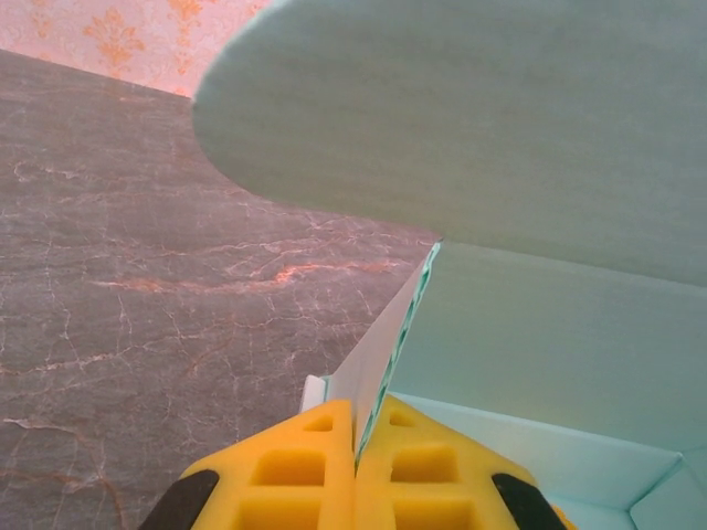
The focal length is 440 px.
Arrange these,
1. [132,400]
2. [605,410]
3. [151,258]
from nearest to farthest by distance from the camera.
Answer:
[605,410]
[132,400]
[151,258]

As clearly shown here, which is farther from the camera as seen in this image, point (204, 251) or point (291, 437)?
point (204, 251)

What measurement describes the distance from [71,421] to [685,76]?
0.636 feet

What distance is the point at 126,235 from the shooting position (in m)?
0.252

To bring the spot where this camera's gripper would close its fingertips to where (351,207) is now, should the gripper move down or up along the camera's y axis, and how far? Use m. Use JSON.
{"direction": "up", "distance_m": 0.043}

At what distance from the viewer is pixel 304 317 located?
0.773 feet

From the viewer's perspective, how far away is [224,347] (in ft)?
0.673

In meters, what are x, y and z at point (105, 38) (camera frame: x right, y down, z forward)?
(-0.252, -0.237, 0.446)

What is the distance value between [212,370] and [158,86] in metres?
0.397

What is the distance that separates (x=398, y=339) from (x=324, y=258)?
21.1 cm

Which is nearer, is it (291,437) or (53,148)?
(291,437)

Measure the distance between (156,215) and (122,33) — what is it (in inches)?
11.38

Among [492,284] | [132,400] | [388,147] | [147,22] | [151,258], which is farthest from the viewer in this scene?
[147,22]

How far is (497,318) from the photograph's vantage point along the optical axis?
0.319 feet

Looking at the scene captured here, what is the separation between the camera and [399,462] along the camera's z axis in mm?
71

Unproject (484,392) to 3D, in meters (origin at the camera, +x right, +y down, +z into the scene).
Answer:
(0.041, 0.038, 0.130)

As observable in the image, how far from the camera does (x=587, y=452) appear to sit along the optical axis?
0.488 feet

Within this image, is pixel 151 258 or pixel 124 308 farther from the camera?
pixel 151 258

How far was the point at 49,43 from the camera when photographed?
45.0 centimetres

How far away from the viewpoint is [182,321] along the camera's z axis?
0.691ft

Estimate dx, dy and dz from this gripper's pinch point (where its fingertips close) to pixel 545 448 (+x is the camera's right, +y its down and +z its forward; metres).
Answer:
(0.067, 0.028, 0.055)

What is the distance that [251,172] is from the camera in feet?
0.200

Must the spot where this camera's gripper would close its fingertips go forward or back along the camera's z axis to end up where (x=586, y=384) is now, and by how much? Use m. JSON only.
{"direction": "forward", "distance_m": 0.024}

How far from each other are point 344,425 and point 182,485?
1.16 inches

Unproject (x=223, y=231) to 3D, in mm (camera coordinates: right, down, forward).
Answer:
(-80, -22, 281)

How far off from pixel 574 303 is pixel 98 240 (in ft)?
0.798

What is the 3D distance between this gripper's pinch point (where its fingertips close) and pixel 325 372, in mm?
116
